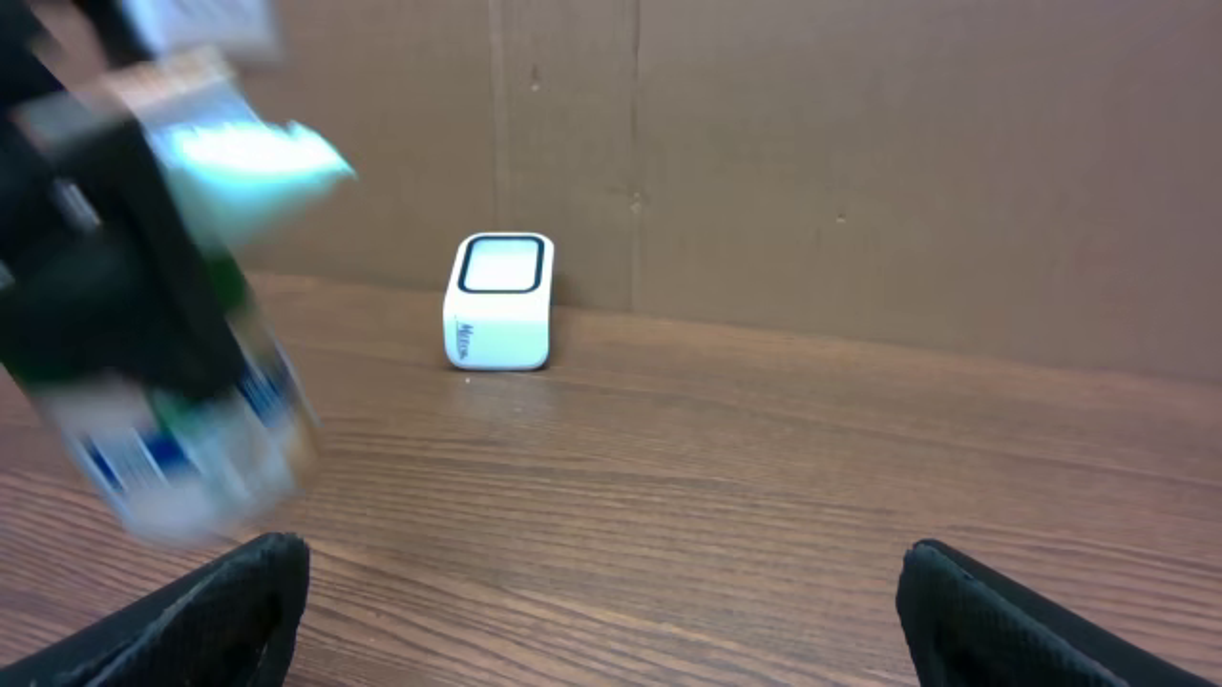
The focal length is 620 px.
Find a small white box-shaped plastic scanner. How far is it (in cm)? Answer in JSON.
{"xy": [499, 294], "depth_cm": 52.5}
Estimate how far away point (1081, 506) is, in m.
0.380
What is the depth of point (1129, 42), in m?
0.454
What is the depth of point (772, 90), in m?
0.535
